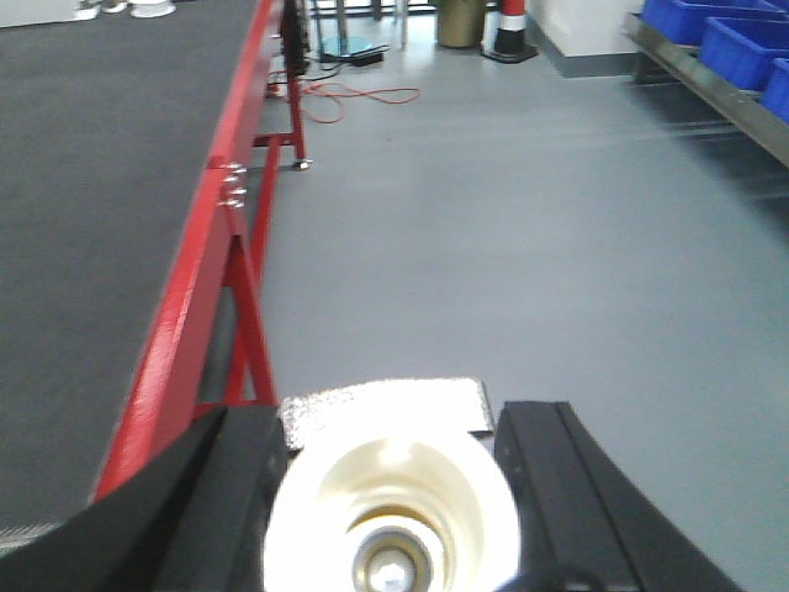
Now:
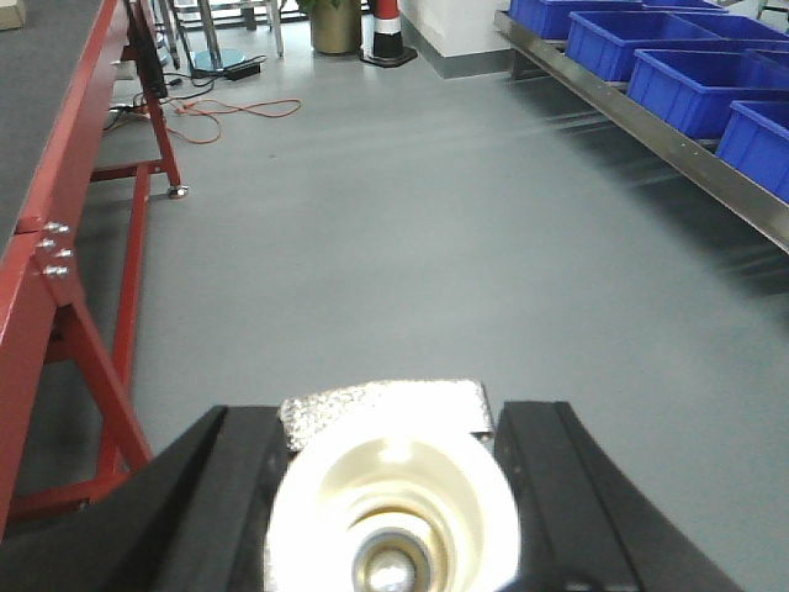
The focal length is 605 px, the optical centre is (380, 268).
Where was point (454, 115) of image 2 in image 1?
[571, 114]
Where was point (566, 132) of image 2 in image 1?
[688, 139]
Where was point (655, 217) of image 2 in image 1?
[776, 232]
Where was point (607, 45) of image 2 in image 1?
[744, 52]
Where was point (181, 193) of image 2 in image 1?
[305, 166]
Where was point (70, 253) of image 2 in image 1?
[244, 192]
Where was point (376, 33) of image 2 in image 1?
[499, 30]
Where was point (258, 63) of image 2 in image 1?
[382, 52]
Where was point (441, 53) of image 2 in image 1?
[564, 53]
